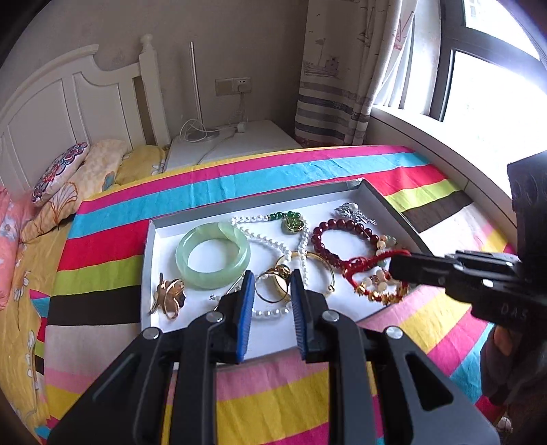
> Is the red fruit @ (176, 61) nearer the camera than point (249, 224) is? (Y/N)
No red fruit in view.
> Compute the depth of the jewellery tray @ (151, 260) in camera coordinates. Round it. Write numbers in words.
Nineteen centimetres.
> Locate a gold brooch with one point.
(169, 298)
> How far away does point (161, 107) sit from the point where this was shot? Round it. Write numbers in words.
Seventy-six centimetres.
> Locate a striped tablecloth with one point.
(273, 394)
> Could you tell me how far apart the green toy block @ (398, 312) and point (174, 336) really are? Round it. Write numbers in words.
Not in this picture.
